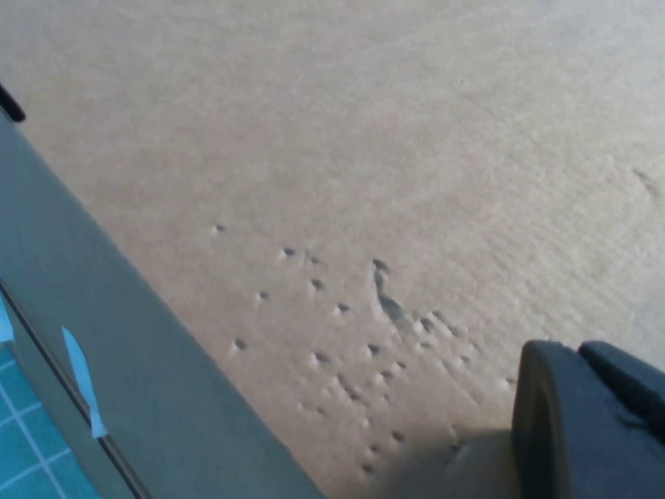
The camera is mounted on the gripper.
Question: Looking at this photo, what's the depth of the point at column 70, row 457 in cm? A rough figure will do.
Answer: 42 centimetres.

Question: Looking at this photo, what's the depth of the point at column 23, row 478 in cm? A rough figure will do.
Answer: 41 centimetres.

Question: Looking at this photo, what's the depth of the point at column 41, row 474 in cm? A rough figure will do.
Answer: 41 centimetres.

